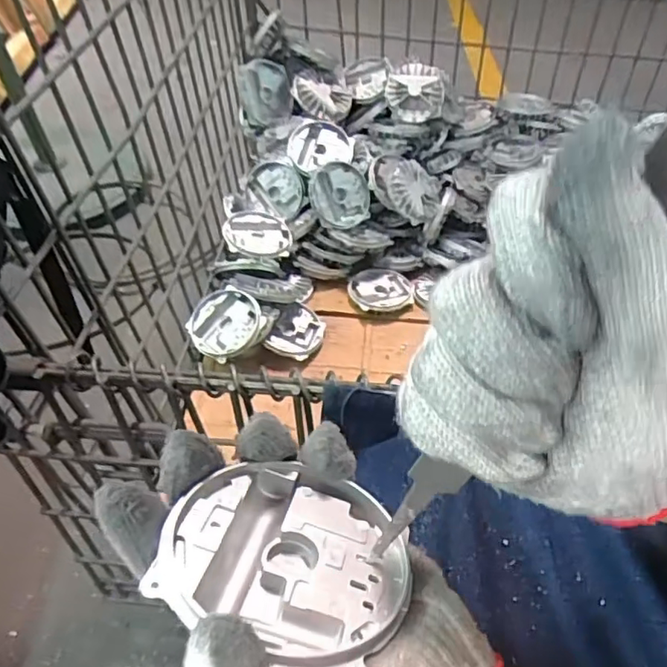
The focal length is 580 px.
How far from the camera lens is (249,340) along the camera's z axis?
2.997 feet

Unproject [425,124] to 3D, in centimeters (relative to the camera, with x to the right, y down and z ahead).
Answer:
(18.6, -39.8, 119.0)

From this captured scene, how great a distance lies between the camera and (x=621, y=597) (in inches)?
12.76

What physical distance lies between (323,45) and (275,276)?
23.21 inches

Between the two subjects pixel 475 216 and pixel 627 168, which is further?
pixel 475 216

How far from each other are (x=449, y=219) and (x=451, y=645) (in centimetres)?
93.1

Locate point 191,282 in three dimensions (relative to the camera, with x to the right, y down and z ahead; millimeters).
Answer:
(-212, -71, 955)

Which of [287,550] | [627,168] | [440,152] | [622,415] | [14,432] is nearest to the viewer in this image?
[627,168]

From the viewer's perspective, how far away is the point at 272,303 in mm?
961

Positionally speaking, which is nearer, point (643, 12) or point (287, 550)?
point (287, 550)

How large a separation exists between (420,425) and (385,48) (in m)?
1.27

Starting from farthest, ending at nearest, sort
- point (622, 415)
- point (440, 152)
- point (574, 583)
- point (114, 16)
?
1. point (440, 152)
2. point (114, 16)
3. point (574, 583)
4. point (622, 415)

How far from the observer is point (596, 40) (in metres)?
1.13

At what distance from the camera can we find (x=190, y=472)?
26.5cm

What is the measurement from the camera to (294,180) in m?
1.13

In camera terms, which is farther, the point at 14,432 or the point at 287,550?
the point at 14,432

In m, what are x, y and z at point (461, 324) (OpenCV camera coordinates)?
(0.040, -0.002, 0.182)

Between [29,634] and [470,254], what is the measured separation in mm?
892

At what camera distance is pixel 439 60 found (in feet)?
4.35

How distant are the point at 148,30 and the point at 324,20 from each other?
554 millimetres

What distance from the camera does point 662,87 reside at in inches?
44.55

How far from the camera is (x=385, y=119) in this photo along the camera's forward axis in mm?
1215

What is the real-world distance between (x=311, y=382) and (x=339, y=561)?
221mm
